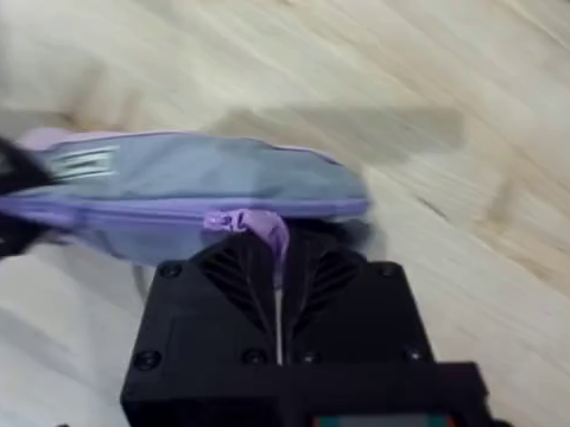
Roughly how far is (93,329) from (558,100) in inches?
14.31

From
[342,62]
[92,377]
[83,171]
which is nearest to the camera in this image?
[83,171]

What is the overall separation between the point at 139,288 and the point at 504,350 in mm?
269

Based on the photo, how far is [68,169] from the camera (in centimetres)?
22.3

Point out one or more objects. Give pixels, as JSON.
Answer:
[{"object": "bag", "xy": [189, 178]}]

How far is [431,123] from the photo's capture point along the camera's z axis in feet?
0.982

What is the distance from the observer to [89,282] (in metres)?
0.306

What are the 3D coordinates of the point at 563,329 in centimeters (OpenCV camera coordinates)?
(20.4, 8.5, 32.3)

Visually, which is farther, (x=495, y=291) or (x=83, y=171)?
(x=495, y=291)

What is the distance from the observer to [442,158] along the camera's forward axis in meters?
0.303

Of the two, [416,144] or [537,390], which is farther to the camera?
[537,390]

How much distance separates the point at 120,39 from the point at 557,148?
0.308 meters

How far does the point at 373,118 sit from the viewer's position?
11.71 inches

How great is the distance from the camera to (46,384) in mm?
315

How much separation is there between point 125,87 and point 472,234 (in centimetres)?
26.1

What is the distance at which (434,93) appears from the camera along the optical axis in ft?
0.973

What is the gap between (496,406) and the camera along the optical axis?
32.9 cm

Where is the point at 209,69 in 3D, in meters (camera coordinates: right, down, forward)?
(-0.051, -0.097, 0.289)
